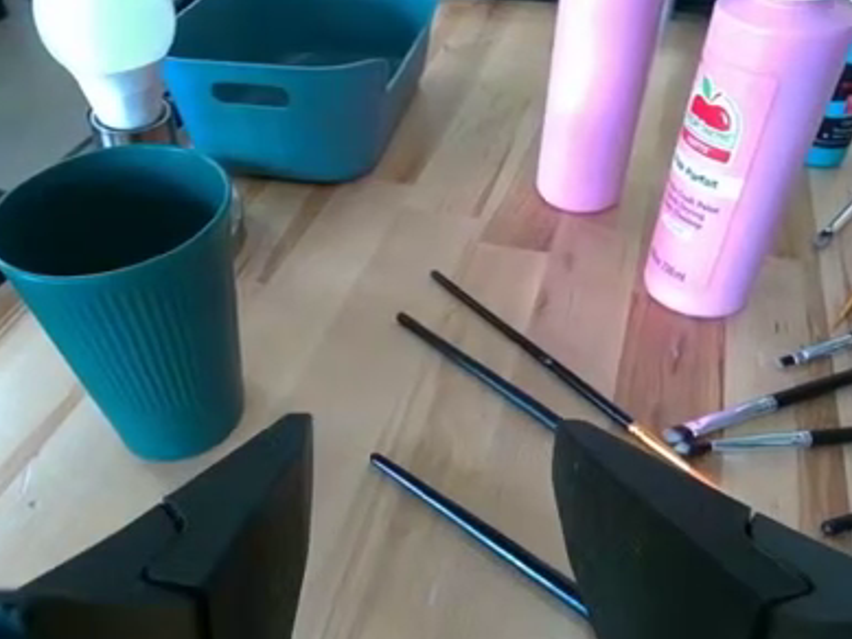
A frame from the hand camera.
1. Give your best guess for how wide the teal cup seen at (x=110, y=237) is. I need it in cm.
Approx. 6.9 cm
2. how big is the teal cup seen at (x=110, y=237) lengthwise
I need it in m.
Approx. 0.114 m
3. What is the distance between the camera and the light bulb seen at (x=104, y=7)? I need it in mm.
Approx. 291 mm
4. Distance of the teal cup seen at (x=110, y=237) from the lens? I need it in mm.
Approx. 278 mm
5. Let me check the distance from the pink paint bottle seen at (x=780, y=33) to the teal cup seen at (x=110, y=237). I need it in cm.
Approx. 25.6 cm
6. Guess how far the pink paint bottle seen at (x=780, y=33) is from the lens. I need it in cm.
Approx. 24.3 cm
